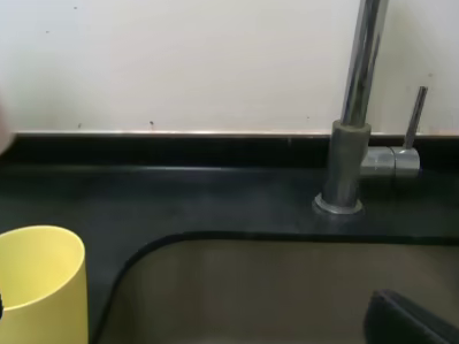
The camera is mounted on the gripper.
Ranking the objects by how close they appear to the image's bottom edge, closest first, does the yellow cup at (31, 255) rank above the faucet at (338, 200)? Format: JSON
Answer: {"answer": "yes"}
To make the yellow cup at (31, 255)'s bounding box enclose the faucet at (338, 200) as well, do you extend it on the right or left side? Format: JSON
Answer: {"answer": "right"}
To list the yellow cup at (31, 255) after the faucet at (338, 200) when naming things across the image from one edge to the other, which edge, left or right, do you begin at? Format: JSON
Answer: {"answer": "right"}
